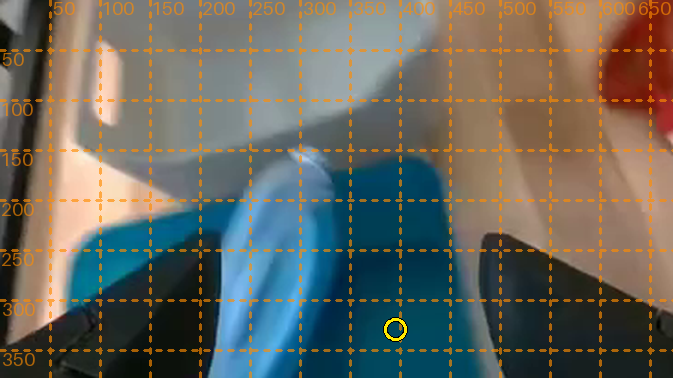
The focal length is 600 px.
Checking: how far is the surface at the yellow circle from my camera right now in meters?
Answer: 0.286
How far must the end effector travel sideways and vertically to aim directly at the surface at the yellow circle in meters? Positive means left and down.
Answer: (-0.032, 0.116)
